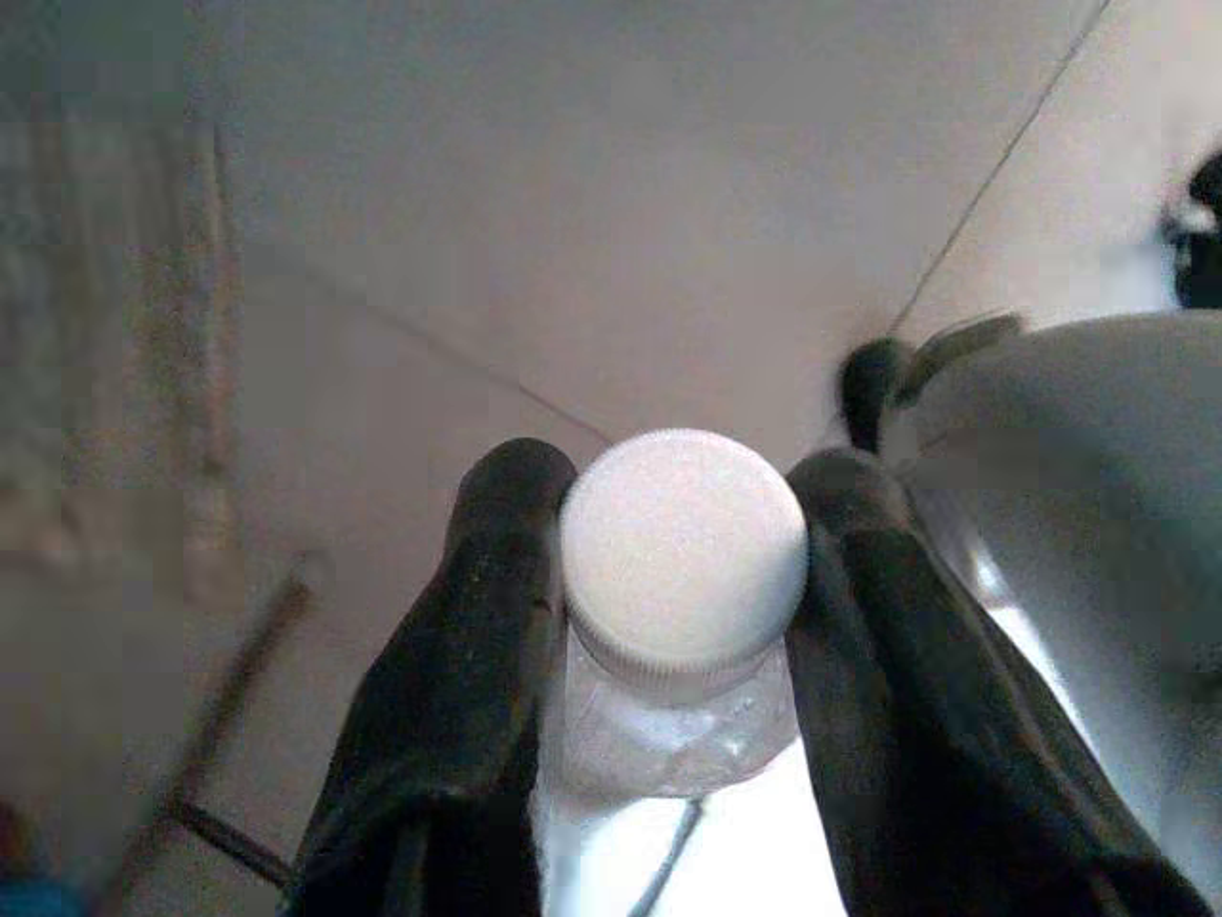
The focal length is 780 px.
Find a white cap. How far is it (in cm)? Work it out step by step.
Pixel: (684, 558)
Opposite edges: (683, 430), (683, 698)
Span in the image = 698 − 430 = 268 px
True span ≈ 3.0 cm
Depth = focal length × true span ÷ span in the image = 780 × 3.0 ÷ 268 = 8.7 cm
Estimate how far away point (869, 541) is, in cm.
7.7
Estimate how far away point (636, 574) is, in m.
0.08
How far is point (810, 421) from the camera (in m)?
0.60
